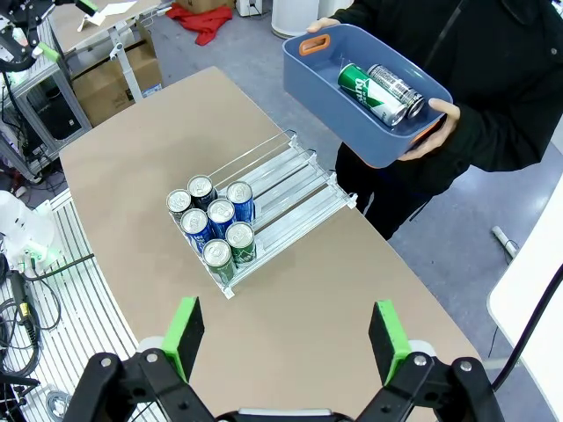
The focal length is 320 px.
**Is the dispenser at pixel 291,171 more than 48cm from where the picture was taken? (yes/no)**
yes

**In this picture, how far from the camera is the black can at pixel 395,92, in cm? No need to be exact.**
50

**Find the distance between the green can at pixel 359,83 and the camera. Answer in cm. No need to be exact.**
52

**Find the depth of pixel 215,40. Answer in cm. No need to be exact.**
238

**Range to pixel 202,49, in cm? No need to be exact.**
232

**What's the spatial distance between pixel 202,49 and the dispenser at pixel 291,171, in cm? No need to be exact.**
210

